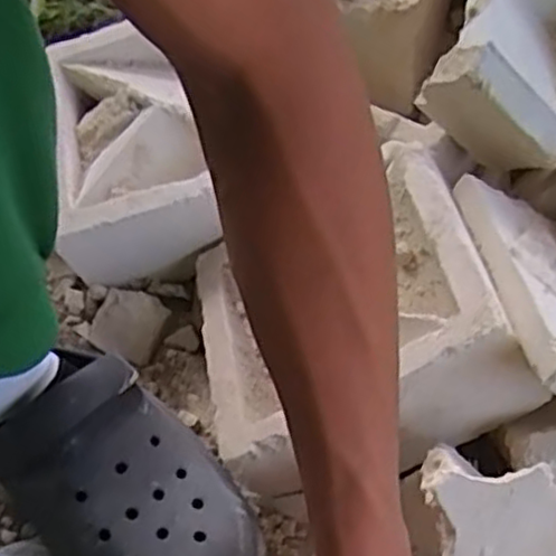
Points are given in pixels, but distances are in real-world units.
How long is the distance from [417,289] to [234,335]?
0.442 ft

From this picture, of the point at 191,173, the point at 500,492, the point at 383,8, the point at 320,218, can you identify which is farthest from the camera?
the point at 383,8

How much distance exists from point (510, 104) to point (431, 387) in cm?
19.8

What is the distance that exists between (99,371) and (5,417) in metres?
0.060

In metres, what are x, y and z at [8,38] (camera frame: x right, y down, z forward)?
(-0.087, -0.076, 0.261)

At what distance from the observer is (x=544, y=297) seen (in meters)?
0.444

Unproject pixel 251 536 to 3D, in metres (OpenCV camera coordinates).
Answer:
(-0.016, 0.157, 0.441)

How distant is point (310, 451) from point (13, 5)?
198 mm

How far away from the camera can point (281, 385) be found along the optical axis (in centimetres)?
32.6

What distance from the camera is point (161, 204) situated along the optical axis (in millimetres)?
562

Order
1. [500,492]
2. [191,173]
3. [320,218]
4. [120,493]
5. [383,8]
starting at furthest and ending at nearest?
[383,8] → [191,173] → [120,493] → [500,492] → [320,218]

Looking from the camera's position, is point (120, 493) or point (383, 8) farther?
point (383, 8)

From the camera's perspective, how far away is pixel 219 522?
43.9 cm

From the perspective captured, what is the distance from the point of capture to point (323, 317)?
29.2cm

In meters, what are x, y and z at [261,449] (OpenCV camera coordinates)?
(-0.010, 0.107, 0.459)

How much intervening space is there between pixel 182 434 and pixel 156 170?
20.8 centimetres

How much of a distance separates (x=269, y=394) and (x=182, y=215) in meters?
0.147

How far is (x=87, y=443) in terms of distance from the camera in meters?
0.453

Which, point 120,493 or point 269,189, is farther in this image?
point 120,493

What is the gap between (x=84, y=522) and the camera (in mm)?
433

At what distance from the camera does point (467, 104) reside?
525 millimetres

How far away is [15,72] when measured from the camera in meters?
0.274

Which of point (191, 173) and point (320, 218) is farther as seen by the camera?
point (191, 173)
